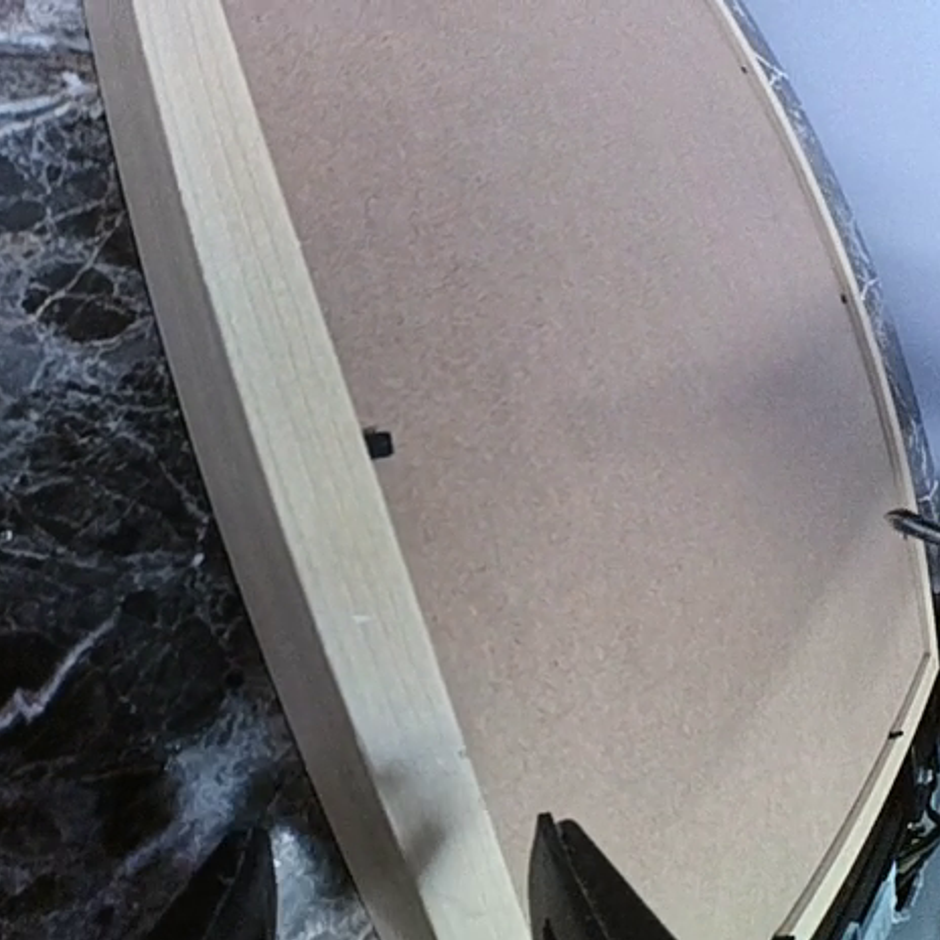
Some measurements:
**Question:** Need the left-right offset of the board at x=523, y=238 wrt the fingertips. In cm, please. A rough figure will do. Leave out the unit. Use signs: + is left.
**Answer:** -3

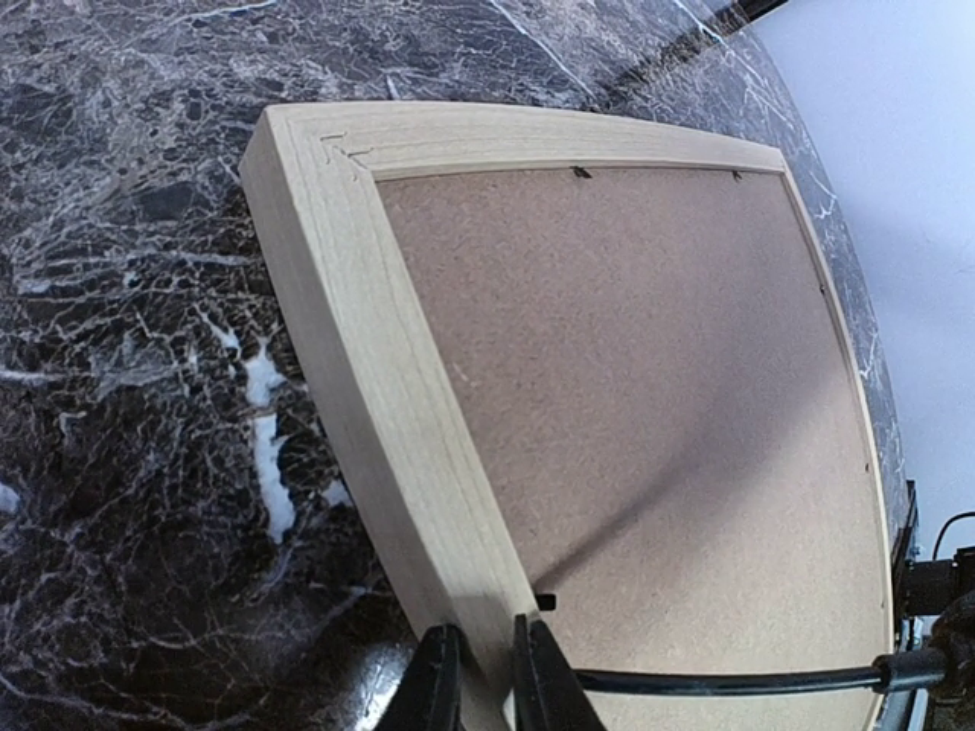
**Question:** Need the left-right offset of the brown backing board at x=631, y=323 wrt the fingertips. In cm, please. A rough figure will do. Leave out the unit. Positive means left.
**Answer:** -4

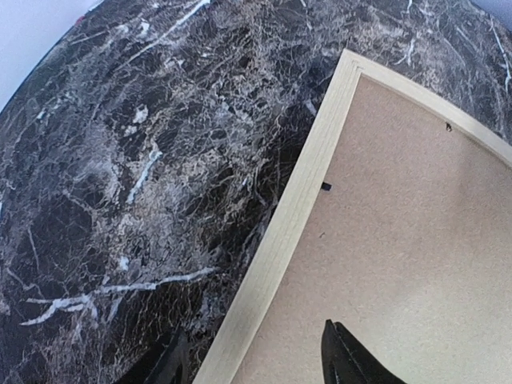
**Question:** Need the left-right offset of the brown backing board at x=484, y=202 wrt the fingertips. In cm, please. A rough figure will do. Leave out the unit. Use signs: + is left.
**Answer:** -18

